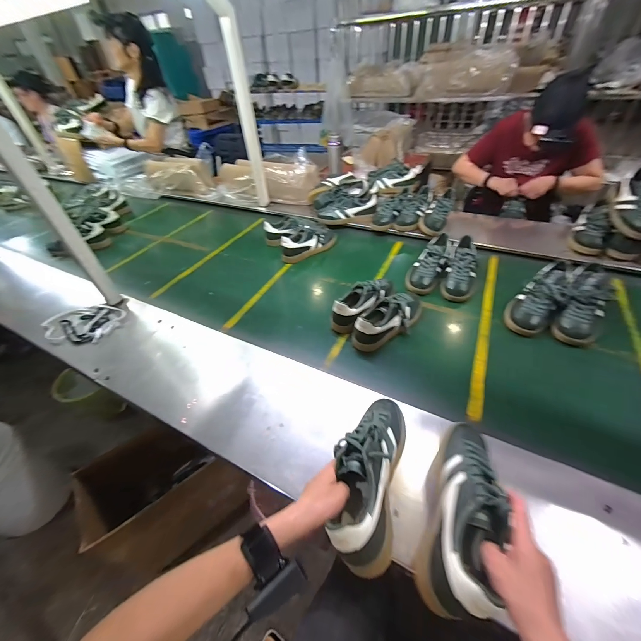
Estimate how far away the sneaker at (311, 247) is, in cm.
114.3
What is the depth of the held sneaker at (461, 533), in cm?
42.1
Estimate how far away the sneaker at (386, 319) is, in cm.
78.7
